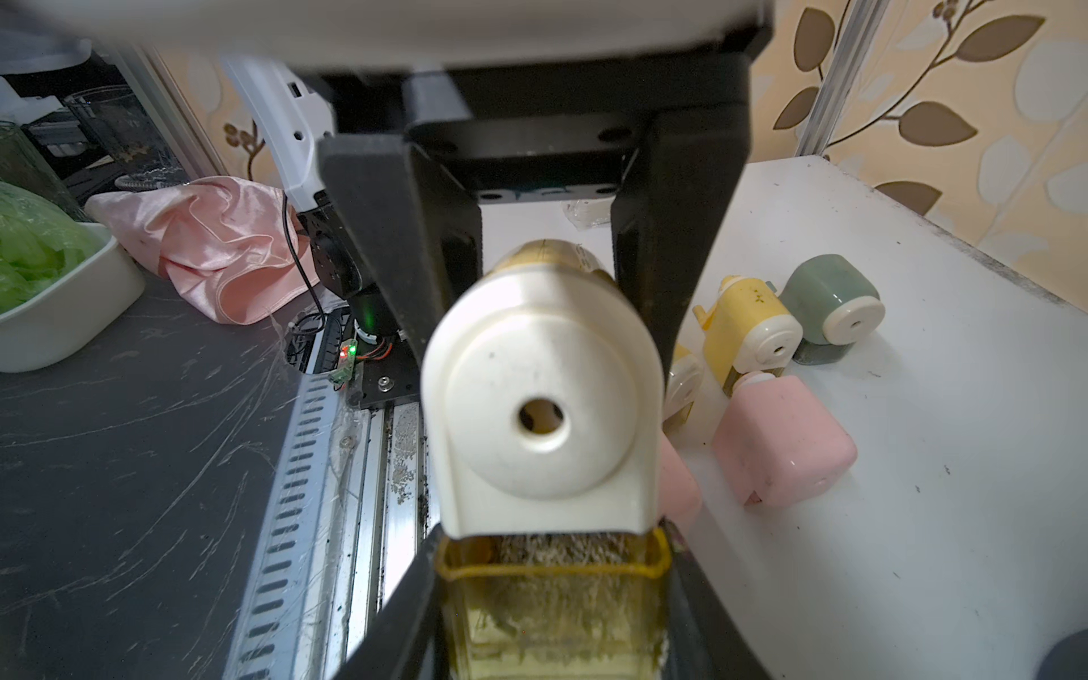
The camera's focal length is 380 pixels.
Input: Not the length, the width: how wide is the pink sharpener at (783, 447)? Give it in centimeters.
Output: 8.4 cm
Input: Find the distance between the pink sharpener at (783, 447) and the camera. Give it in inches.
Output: 9.3 in
